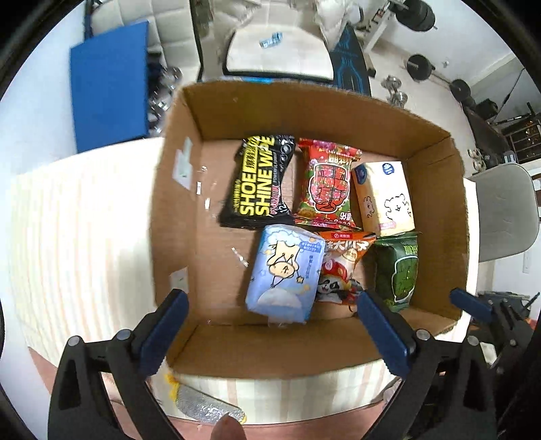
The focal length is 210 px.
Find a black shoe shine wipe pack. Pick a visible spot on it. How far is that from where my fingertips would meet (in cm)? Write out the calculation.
Where the fingertips would meet: at (271, 284), depth ~ 13.1 cm
Black shoe shine wipe pack: at (257, 179), depth ~ 22.5 cm
Ahead = object depth - fingertip depth = 22.5 - 13.1 = 9.4 cm
Right of the fingertips ~ -1.6 cm
Down from the fingertips ~ -9.0 cm
Total distance = sqrt(ahead**2 + right**2 + down**2) = sqrt(9.4**2 + (-1.6)**2 + (-9.0)**2) = 13.1 cm
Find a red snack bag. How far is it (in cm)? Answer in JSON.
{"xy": [326, 183], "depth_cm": 23.2}
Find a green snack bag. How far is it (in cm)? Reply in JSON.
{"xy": [397, 271], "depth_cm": 21.2}
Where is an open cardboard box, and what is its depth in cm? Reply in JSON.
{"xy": [304, 112], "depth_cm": 19.4}
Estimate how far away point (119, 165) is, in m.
0.242
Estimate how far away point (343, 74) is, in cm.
93.6
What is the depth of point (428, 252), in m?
0.244
